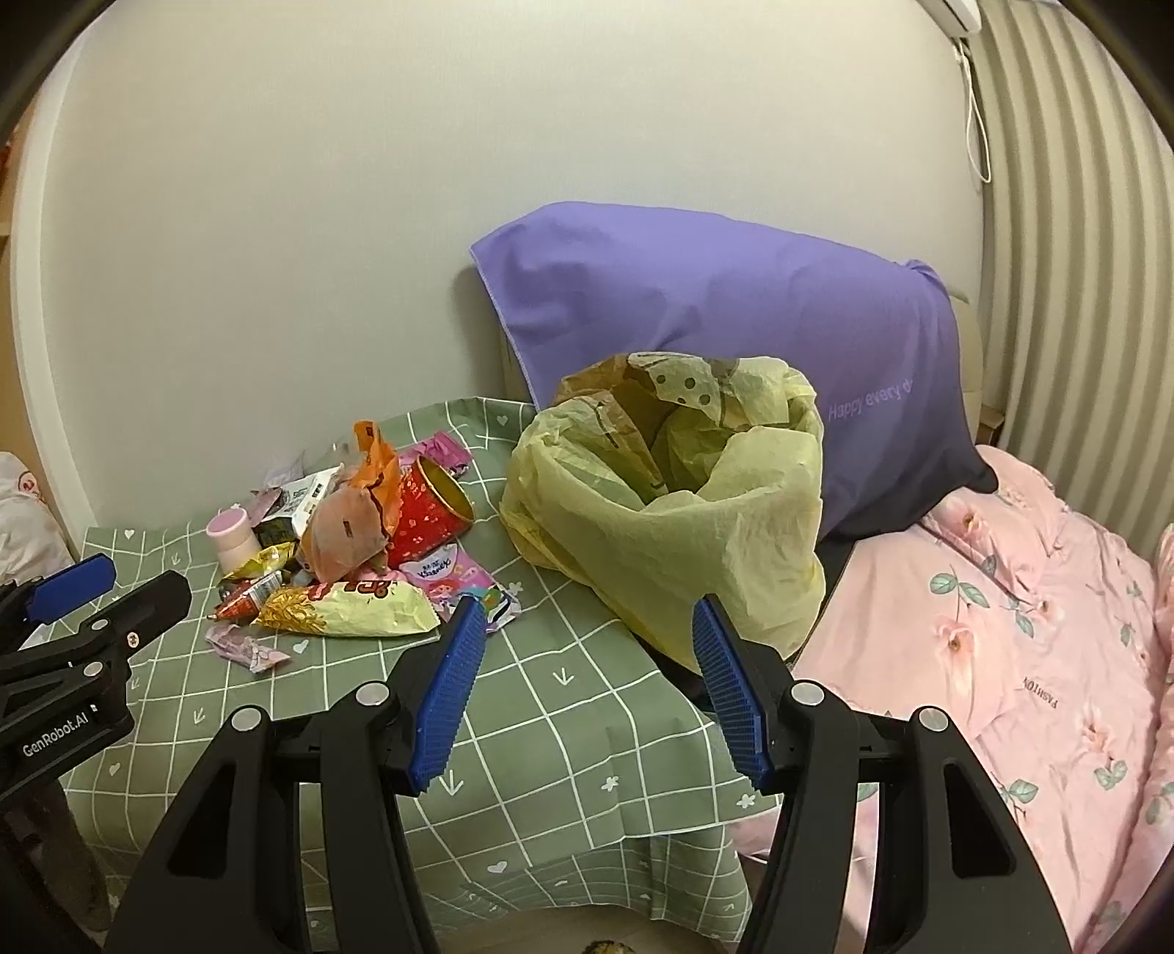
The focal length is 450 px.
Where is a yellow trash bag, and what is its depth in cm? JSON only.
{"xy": [727, 478], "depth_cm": 25.6}
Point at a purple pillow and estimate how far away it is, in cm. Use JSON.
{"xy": [585, 282], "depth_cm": 43.4}
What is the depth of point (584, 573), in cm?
31.7
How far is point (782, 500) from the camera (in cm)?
23.8
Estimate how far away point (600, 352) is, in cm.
44.9
